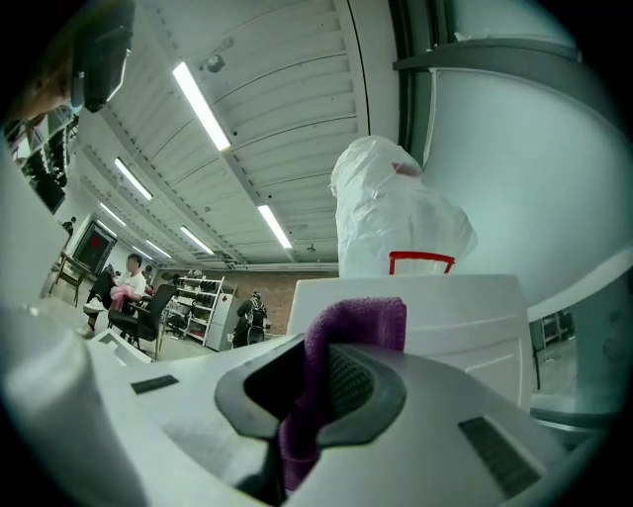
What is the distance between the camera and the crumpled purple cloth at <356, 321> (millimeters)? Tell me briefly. Along the camera's viewing axis, the crumpled purple cloth at <356, 321> is 92 mm out.
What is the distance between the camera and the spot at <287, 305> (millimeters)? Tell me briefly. Along the camera's viewing axis, the spot at <287, 305> is 3589 mm out.
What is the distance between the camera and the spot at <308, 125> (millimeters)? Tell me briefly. Along the camera's viewing axis, the spot at <308, 125> is 1445 mm out.
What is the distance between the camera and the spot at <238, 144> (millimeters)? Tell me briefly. Along the camera's viewing axis, the spot at <238, 144> is 1640 mm out.
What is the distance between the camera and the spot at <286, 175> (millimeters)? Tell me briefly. Along the camera's viewing axis, the spot at <286, 175> is 2091 mm out.
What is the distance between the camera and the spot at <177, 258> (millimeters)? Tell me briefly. Along the camera's viewing axis, the spot at <177, 258> is 4719 mm out.
